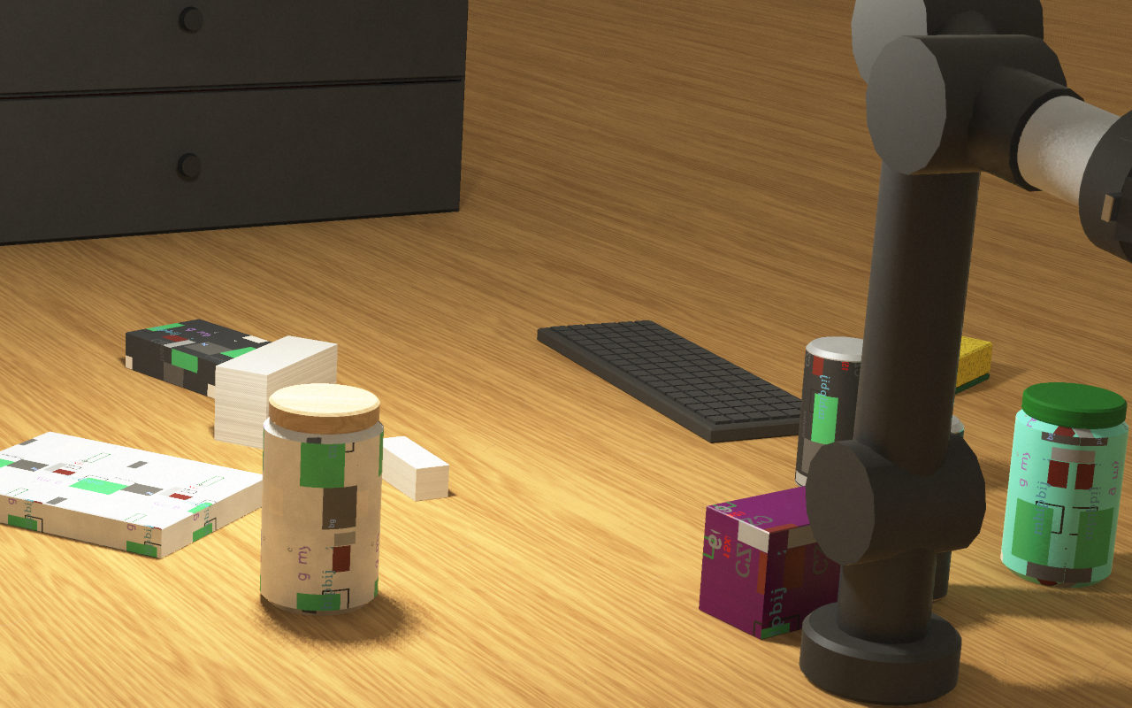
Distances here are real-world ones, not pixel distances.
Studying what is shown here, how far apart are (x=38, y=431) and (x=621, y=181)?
137.6 centimetres

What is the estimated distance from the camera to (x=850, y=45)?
4.802m

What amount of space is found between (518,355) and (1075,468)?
0.724m

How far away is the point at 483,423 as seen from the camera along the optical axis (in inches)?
80.98

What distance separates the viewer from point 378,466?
1.593 meters

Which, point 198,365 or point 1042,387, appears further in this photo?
point 198,365

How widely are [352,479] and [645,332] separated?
2.629 ft

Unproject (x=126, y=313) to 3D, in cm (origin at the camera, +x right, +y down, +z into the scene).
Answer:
(-44.4, -4.1, 235.9)

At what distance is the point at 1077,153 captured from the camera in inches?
49.66

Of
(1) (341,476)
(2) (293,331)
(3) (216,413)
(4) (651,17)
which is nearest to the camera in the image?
(1) (341,476)

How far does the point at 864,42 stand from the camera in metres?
1.434

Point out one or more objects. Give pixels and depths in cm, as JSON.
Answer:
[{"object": "box", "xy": [119, 494], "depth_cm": 174.6}]

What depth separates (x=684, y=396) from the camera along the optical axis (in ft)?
6.942

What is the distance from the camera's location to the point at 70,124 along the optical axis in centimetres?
261.7

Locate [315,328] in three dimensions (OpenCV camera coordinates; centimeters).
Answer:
(-25.2, -2.5, 234.3)

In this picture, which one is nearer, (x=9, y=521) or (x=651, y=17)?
(x=9, y=521)

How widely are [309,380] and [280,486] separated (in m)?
0.435

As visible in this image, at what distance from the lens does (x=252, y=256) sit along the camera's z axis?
2.640m
